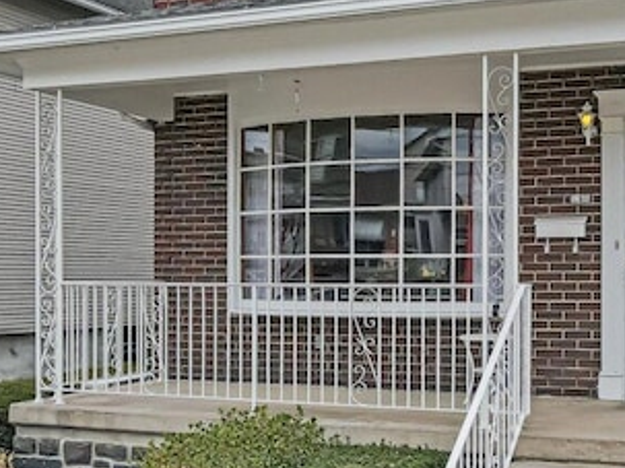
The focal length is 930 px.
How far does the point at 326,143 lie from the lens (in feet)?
25.8

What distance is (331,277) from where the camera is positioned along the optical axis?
25.6ft

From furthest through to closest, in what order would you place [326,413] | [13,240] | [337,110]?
[13,240] → [337,110] → [326,413]

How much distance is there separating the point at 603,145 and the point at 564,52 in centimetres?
107

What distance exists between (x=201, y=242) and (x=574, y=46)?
4.01 meters

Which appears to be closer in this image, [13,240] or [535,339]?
[535,339]

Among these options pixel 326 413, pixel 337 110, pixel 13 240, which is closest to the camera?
pixel 326 413

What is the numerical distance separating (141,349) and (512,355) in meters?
3.55

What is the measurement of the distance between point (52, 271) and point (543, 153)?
4.02m

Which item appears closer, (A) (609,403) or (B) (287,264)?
(A) (609,403)

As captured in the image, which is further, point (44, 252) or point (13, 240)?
point (13, 240)

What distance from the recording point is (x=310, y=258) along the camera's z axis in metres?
7.90

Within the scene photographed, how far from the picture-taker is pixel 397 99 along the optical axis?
24.3 feet

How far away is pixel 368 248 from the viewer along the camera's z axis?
7660mm

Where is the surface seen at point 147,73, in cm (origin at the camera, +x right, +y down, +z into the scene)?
(-115, -114, 692)

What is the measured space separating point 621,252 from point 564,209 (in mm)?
541

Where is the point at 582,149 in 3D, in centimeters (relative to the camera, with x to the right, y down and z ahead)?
(200, -63, 673)

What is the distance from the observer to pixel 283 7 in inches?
239

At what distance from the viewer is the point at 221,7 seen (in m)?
6.57

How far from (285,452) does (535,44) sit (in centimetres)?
282

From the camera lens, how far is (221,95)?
828 cm

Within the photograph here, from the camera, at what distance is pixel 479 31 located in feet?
18.6

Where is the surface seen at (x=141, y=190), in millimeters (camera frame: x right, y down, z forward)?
(-2973, -744, 17118)
